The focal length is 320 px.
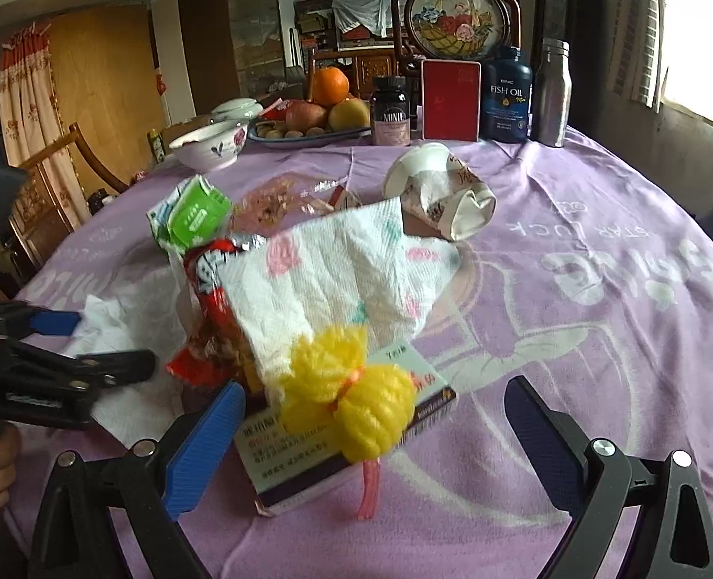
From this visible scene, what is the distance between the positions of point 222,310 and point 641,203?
48.4 cm

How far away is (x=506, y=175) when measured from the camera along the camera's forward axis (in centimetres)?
35.3

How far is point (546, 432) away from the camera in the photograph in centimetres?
7.4

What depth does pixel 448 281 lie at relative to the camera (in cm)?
22.0

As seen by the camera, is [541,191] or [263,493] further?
[541,191]

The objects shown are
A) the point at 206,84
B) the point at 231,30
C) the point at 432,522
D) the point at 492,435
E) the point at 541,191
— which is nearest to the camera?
the point at 432,522

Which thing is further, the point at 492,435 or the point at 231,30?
the point at 231,30

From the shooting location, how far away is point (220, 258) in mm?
168

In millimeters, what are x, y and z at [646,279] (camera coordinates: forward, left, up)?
(197, -252, 9)

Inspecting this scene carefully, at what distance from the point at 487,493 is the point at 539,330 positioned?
0.357ft

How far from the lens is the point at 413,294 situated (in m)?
0.185

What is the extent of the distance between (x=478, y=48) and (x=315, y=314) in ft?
2.124

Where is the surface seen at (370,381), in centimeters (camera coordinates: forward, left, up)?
(10.7, -0.4, -3.1)

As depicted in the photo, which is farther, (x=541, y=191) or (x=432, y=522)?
(x=541, y=191)

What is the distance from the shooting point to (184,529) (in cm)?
10.7

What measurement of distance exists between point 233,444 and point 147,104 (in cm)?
267.4

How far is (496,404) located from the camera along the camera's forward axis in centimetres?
14.8

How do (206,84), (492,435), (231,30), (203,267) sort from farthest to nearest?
(206,84)
(231,30)
(203,267)
(492,435)

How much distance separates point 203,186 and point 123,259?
14.0cm

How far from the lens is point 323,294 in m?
0.150

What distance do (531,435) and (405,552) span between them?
0.075 metres

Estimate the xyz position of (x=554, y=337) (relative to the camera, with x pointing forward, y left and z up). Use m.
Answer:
(0.173, -0.123, -0.030)

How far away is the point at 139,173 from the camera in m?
1.802
